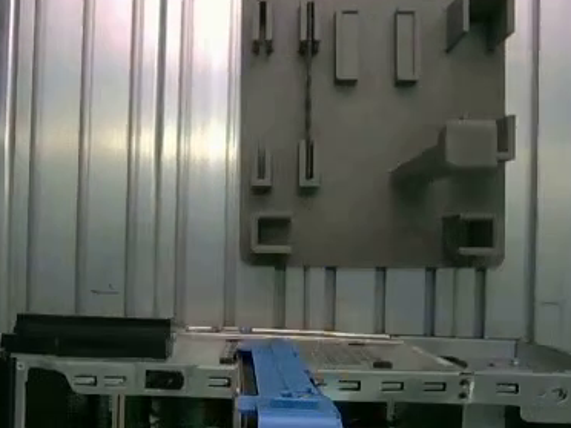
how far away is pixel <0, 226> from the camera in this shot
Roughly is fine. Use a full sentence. The range from the camera to pixel <0, 226> is 48 centimeters.
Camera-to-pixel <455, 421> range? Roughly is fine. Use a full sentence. Pixel <455, 421> appears at a camera distance of 34 centimeters.
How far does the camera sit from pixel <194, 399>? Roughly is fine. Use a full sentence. The depth of pixel <194, 399> is 46 centimeters.
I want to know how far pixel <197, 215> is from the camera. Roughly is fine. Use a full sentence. The z-distance from the camera to pixel <197, 215> is 48 centimeters.
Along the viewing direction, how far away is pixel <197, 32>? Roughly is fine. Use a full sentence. Looking through the camera, pixel <197, 32> is about 49 centimeters away.
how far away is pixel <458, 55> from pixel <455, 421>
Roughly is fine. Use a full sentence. Measured point to point, pixel <455, 421> and pixel <458, 55> are 29 centimeters apart.
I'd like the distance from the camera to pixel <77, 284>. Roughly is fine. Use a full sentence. In this image, the depth of pixel <77, 284> is roughly 48 centimeters.
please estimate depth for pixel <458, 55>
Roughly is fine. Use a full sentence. Pixel <458, 55> sits 49 centimeters from the camera.
